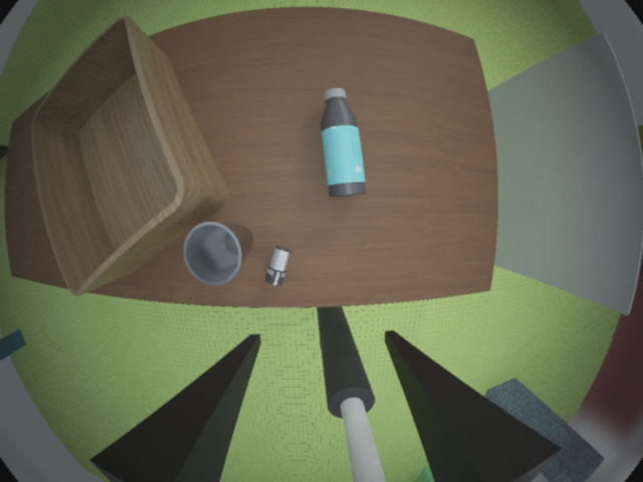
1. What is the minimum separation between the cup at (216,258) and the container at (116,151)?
Roughly 1.9 centimetres
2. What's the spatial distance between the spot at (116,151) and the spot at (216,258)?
Roughly 28.6 centimetres
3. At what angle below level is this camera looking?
Roughly 81 deg
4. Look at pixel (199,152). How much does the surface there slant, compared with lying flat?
Roughly 90 deg
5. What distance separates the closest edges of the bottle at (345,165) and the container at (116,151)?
Roughly 14.1 centimetres
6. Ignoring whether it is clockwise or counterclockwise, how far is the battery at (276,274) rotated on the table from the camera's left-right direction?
Roughly 72 deg
